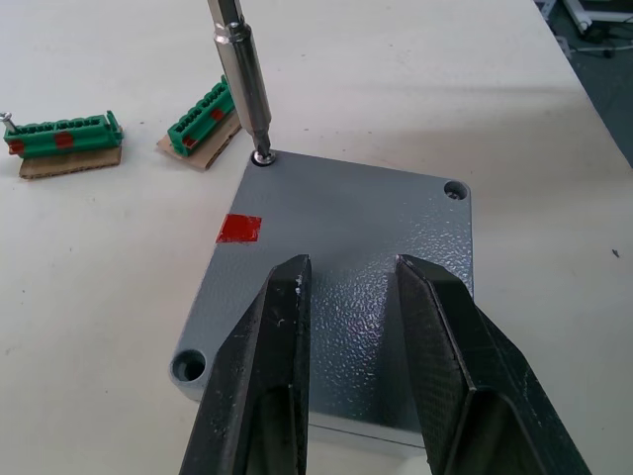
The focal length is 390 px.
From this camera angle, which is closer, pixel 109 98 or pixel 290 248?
pixel 290 248

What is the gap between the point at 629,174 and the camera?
0.639 ft

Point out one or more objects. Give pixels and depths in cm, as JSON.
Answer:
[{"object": "lid", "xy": [336, 287], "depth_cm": 10.5}]

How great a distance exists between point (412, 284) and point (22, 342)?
141mm

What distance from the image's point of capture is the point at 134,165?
18.8 centimetres

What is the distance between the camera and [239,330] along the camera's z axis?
71 mm

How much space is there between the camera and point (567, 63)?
9.69 inches

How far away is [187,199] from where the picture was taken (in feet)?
0.585

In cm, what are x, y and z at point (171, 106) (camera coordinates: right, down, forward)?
(-7.9, -7.1, 21.2)

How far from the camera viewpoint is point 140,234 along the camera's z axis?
16.7 centimetres

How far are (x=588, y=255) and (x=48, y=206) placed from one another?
0.240 m

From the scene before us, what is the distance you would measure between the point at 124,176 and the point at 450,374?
0.570ft

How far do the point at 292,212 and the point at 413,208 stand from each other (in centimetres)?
3.8

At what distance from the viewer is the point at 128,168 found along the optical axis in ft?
0.614

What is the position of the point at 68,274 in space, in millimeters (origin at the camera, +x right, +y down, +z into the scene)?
(-99, 15, 155)

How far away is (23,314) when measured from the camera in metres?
0.144

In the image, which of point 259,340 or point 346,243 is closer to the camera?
point 259,340

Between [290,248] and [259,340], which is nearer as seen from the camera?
[259,340]
